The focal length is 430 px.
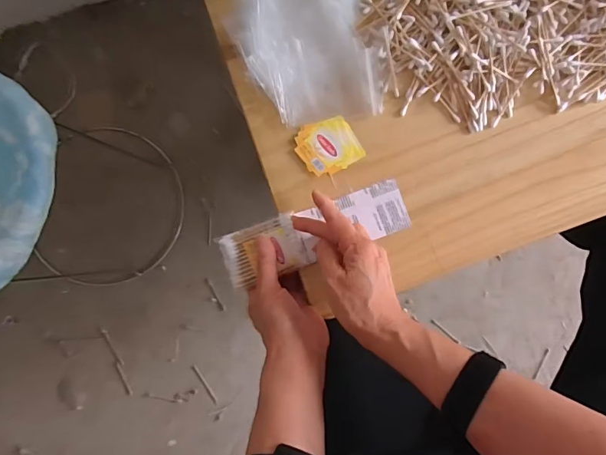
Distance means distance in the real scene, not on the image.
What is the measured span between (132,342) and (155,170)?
1.188 feet

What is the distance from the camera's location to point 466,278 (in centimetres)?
88.9

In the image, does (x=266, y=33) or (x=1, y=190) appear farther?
(x=1, y=190)

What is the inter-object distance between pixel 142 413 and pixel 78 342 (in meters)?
0.20

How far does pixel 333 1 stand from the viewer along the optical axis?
0.42 m

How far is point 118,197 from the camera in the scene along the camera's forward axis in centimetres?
94.8

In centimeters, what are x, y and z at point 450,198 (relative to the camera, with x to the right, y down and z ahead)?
(15.3, -3.0, 42.6)

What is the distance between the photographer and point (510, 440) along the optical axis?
0.27 m

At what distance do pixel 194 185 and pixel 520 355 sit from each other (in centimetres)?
78.1

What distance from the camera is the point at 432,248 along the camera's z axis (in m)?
0.43

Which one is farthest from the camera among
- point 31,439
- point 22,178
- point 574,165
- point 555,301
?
point 31,439

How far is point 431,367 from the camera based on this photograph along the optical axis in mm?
313

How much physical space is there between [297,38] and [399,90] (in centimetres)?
11.6

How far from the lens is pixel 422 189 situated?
1.420 ft

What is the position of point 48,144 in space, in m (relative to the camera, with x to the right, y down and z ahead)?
(-0.313, -0.105, 0.569)

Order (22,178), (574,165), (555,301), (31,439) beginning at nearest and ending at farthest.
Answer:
1. (574,165)
2. (22,178)
3. (555,301)
4. (31,439)

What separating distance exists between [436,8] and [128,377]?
904mm

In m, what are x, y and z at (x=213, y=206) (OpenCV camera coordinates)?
(-0.190, -0.047, 0.959)

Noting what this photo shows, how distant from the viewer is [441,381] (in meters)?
0.31

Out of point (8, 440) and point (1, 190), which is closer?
point (1, 190)

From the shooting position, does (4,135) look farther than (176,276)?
No

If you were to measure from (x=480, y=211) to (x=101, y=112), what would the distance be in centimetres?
80.1

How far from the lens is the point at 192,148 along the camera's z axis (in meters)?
0.95
